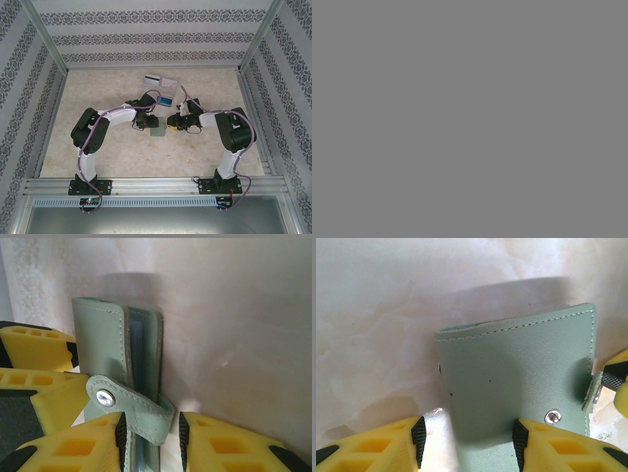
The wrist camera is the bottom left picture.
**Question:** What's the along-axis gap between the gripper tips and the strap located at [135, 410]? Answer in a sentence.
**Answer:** Depth-wise, along the approach, the strap located at [135, 410] lies in front of the fingers by 9 millimetres.

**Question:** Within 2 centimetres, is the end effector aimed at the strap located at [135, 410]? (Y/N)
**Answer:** Y.

